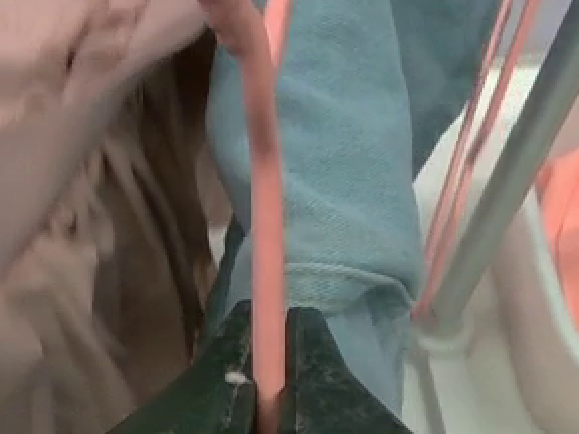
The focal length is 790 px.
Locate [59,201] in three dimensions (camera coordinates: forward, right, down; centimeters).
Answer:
(25.0, -7.2, -0.5)

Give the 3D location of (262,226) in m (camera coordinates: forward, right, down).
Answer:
(0.121, -0.004, 0.001)

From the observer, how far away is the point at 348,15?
22.6 centimetres

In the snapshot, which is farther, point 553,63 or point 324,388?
point 553,63

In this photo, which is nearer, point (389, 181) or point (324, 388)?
point (324, 388)

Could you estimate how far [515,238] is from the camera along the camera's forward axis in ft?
1.78

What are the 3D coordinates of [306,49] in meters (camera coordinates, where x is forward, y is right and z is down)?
(0.218, 0.005, -0.046)

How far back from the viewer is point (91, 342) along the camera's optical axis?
0.25 meters

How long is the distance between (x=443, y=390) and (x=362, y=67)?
0.40 meters

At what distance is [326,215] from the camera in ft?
0.66

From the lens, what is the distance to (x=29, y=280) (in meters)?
0.23

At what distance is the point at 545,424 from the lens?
573 millimetres

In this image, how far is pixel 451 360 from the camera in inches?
23.15

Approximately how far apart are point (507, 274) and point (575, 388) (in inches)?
4.70

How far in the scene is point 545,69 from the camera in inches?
14.29

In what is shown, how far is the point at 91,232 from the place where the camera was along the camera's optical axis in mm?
258

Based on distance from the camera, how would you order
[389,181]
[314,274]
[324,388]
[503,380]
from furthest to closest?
[503,380]
[389,181]
[314,274]
[324,388]

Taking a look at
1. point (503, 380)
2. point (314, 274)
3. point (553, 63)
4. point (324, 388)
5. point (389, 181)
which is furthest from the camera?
point (503, 380)

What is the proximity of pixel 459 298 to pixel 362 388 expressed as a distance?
0.46 m

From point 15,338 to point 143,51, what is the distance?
99 millimetres

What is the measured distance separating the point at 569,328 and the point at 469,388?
0.13m

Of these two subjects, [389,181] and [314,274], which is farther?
[389,181]
